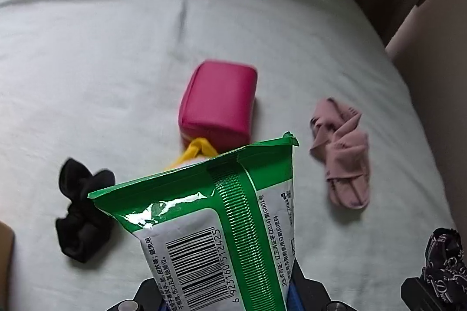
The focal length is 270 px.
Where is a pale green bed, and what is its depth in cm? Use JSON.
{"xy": [60, 67], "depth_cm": 25.5}
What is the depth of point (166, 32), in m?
0.31
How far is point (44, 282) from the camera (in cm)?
16.9
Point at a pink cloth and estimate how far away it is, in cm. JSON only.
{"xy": [344, 150], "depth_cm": 24.1}
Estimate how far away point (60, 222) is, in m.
0.18
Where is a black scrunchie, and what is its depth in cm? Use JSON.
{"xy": [83, 208], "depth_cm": 17.9}
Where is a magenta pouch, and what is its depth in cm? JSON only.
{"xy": [218, 103], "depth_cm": 23.3}
